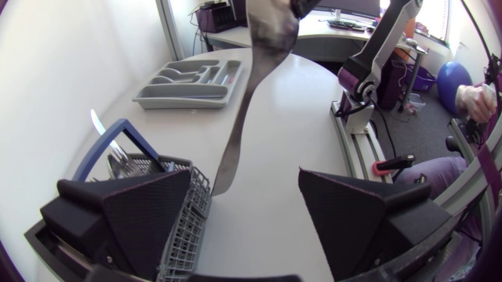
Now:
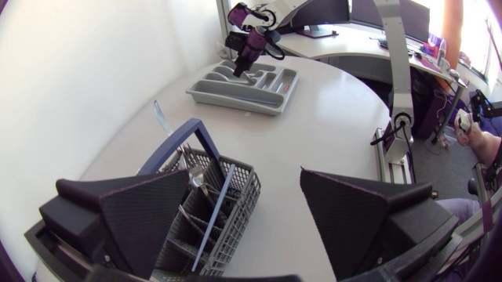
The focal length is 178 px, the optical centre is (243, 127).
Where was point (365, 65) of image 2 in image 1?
[316, 47]
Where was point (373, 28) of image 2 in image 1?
[322, 11]
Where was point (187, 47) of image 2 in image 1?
[133, 56]
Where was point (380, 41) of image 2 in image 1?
[329, 21]
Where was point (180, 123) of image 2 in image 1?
hidden
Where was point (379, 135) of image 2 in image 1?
[335, 108]
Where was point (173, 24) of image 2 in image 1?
[117, 35]
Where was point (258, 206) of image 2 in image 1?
[214, 203]
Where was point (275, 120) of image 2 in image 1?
[222, 112]
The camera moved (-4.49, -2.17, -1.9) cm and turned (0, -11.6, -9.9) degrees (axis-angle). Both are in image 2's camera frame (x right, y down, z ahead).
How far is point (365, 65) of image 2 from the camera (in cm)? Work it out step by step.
Match in image 1: (316, 47)
Lens distortion: too large to triangulate
Estimated depth ≈ 170.7 cm
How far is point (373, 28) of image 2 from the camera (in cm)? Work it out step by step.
Match in image 1: (322, 11)
Lens distortion: too large to triangulate
Estimated depth ≈ 136.8 cm
